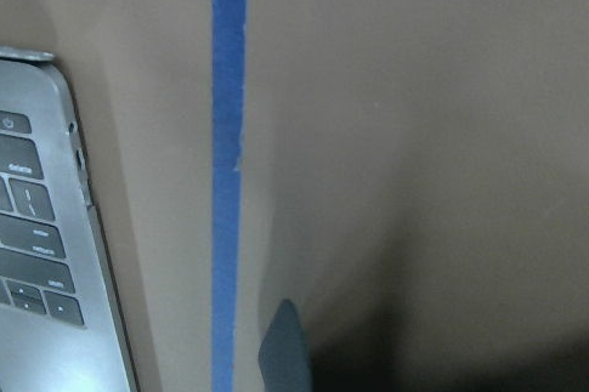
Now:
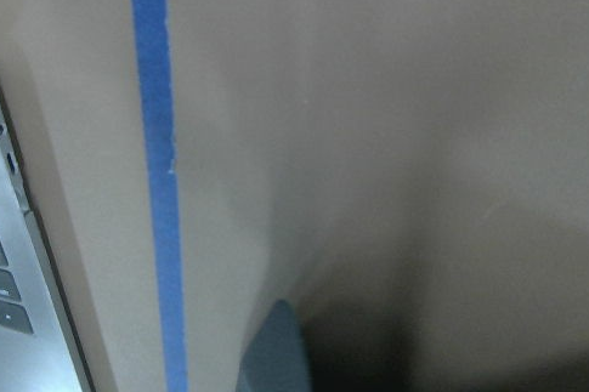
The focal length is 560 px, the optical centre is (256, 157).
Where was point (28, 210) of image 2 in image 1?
[91, 204]
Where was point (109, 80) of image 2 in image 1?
[183, 81]
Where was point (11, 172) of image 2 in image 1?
[78, 168]
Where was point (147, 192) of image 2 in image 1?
[210, 189]
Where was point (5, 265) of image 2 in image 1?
[63, 257]
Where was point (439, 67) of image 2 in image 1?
[510, 73]
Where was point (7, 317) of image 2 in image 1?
[60, 309]
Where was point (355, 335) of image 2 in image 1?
[406, 329]
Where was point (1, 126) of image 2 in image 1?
[72, 124]
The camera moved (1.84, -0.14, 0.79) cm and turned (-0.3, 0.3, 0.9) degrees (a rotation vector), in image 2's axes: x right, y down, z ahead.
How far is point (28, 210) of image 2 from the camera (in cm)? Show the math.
Same point in image 1: (91, 204)
Lens distortion: small
Corrected for the turn = (91, 204) rotated by (0.3, -0.3, -0.9) degrees = (89, 204)
Shift in x = 89 - 28 = 61 px
Pixels from centre = 89 - 256 = -167 px
Depth = (focal length * move right - pixels from centre * move ahead) / shift = (560 * 1.84 - (-167) * 0.79) / 61 = (1030.4 - (-131.93)) / 61 = 1162.33 / 61 = 19.1 cm
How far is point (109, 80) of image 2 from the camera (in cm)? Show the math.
Same point in image 1: (183, 81)
Lens distortion: small
Corrected for the turn = (183, 81) rotated by (0.3, -0.3, -0.9) degrees = (179, 79)
Shift in x = 179 - 109 = 70 px
Pixels from centre = 179 - 256 = -77 px
Depth = (focal length * move right - pixels from centre * move ahead) / shift = (560 * 1.84 - (-77) * 0.79) / 70 = (1030.4 - (-60.83)) / 70 = 1091.23 / 70 = 15.6 cm
